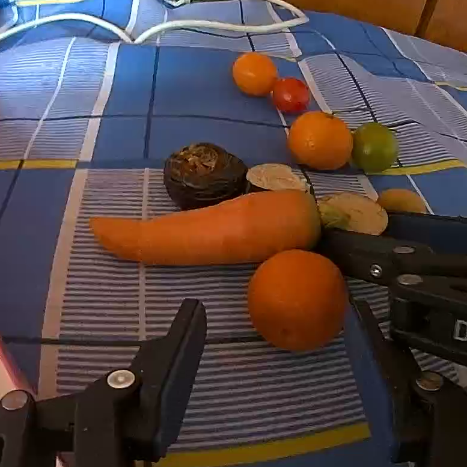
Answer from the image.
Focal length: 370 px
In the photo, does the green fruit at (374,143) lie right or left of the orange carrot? Right.
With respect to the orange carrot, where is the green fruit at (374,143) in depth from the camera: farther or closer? Farther.
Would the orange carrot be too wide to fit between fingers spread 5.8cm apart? No.
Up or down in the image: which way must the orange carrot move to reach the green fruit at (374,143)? Up.
